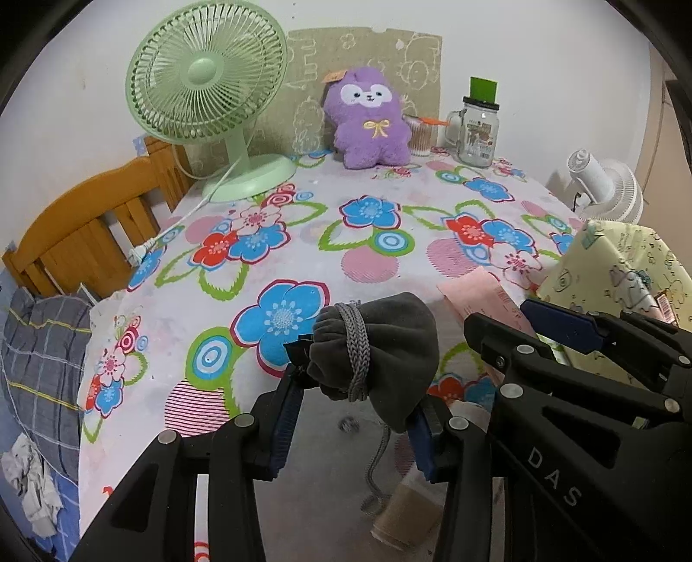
<question>What's the range from the camera to point <194, 457>, in centimeters? No need to be exact.</question>
<answer>6</answer>
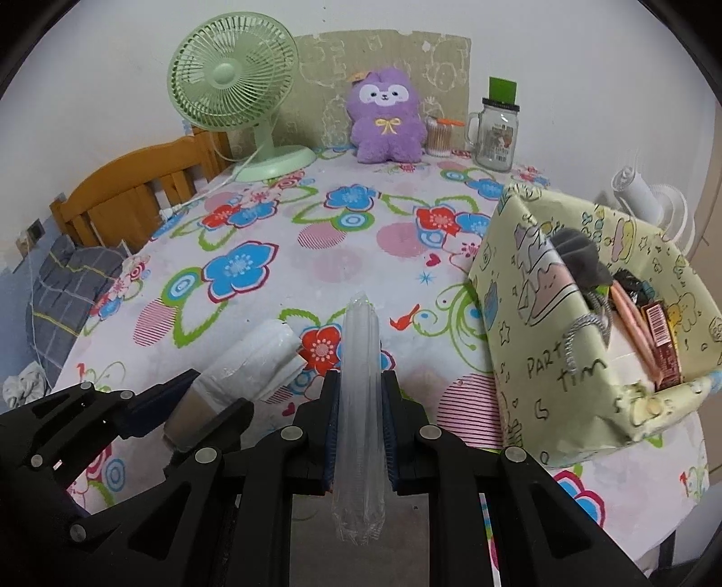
<question>What's the range from the camera to point <417, 103>, in centimeters? No need to be exact.</question>
<answer>41</answer>
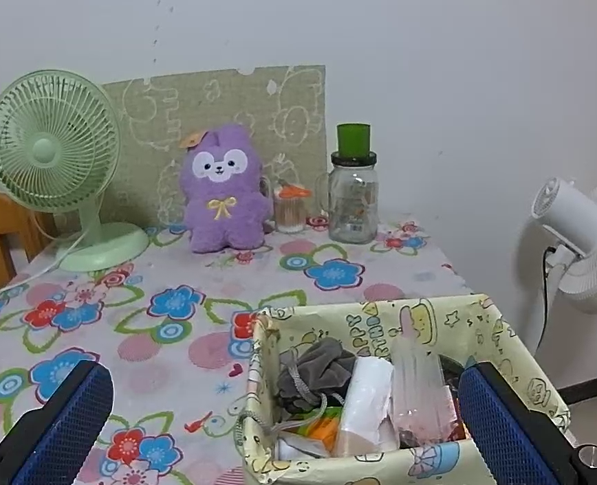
<question>What's the range from the camera to point <481, 65>, in centimeters? No need to be exact.</question>
<answer>72</answer>
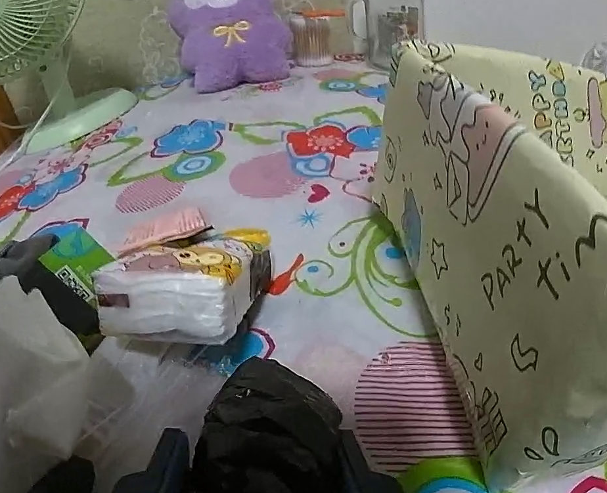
<question>What's the range from the camera to point <357, 194>, in centimeters? No need to be exact.</question>
<answer>25</answer>
